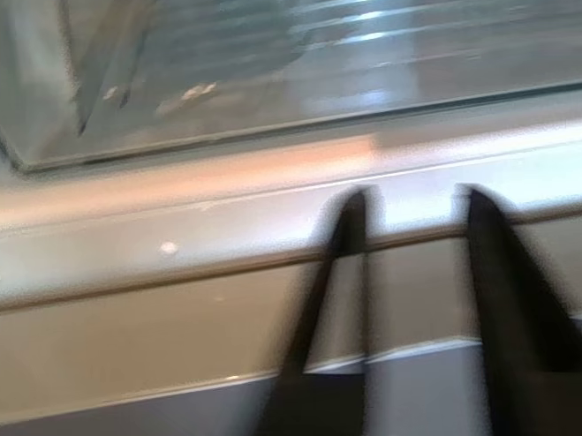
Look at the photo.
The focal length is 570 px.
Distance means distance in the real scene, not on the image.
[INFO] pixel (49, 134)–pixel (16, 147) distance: 0.6 inches.
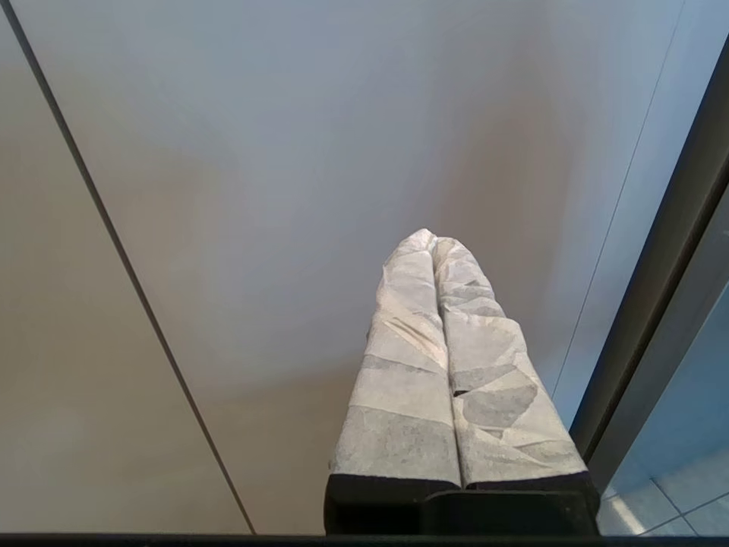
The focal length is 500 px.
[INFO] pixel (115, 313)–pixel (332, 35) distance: 10.5 inches.
